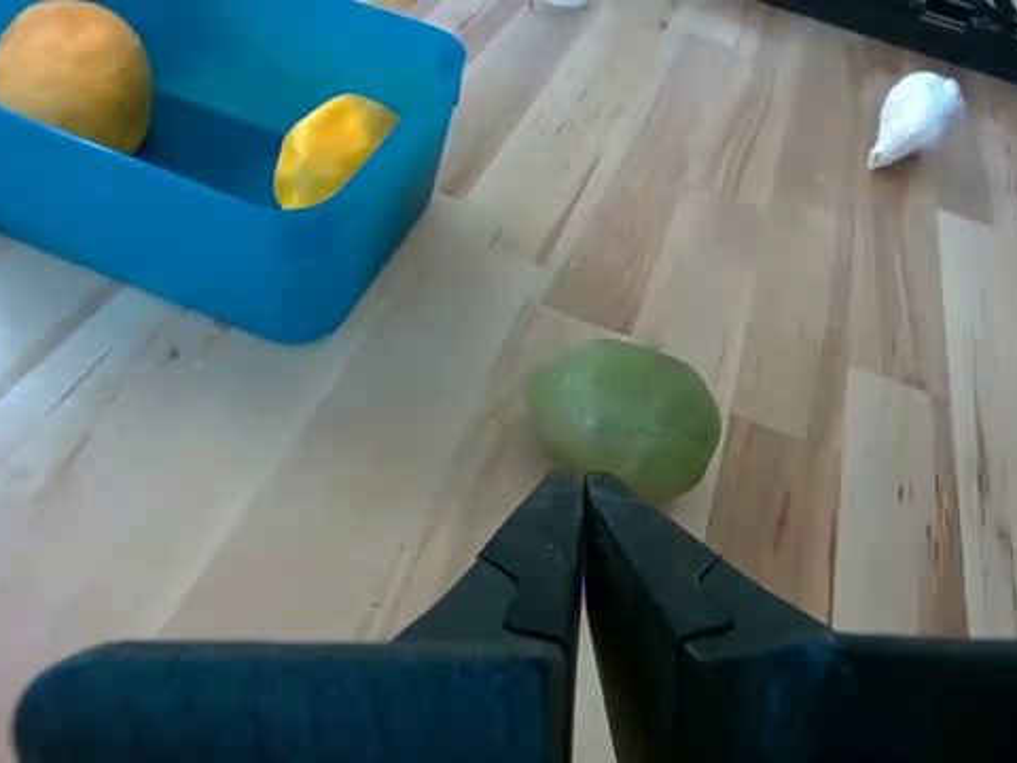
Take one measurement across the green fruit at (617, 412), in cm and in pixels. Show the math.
Physical size ≈ 6.2 cm
Opposite edges: (528, 379), (717, 450)
Size in pixels = √((717 − 528)² + (450 − 379)²) = 202 px
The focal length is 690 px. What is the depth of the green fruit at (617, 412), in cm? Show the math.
Depth = focal length × physical size / size in pixels = 690 × 6.2 / 202 = 21.2 cm
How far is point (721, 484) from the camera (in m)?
0.237
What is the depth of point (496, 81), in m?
0.375
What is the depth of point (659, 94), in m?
0.395
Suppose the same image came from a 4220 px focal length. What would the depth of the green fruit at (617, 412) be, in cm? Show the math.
Depth = focal length × physical size / size in pixels = 4220 × 6.2 / 202 = 129.5 cm
